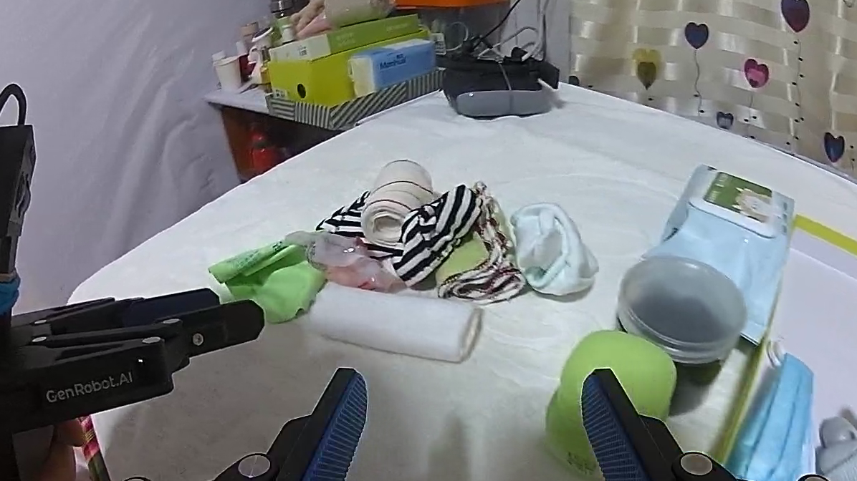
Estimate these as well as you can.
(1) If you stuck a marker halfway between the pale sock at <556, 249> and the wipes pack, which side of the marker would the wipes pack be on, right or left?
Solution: right
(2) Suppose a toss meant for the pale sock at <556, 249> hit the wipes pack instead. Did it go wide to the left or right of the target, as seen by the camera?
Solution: right
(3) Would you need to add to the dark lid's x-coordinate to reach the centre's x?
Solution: no
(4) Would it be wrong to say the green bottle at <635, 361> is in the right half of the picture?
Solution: no
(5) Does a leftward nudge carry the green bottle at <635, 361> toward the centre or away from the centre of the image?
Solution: toward the centre
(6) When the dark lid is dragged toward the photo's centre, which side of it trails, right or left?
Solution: right
